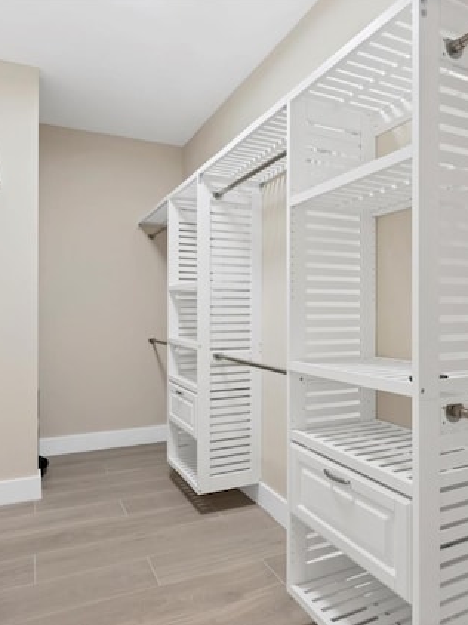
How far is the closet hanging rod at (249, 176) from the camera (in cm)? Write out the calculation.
Edges: (214, 197), (286, 152)
Physical span ≈ 44.1 cm
Span in the image = sqrt((286 - 214)^2 + (197 - 152)^2) = 85 px
Focal length ≈ 460 px
Depth = focal length * physical span / span in the image = 460 * 44.1 / 85 = 238.7 cm
